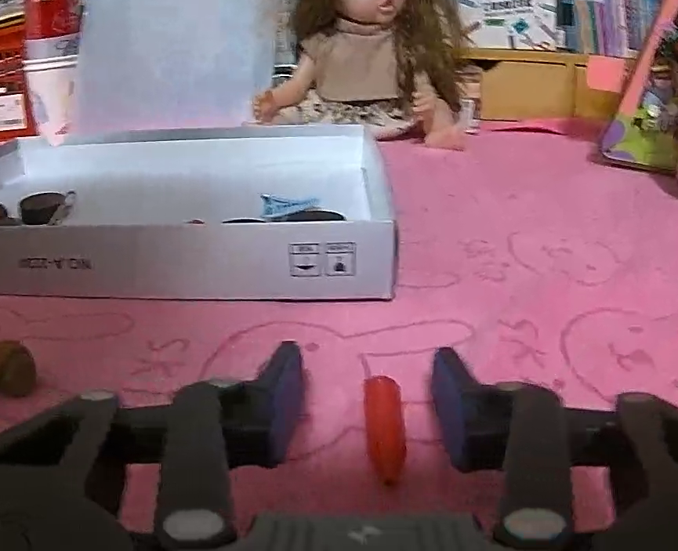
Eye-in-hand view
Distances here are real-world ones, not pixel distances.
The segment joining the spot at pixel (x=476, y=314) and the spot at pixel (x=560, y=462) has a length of 17.1 cm.
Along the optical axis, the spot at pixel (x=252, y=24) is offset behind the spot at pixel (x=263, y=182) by 18.0 cm.
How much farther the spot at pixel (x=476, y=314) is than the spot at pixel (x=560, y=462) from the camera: 16.9 cm.
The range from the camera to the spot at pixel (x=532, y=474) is 6.8 cm.
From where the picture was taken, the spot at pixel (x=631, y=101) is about 44.3 cm away.
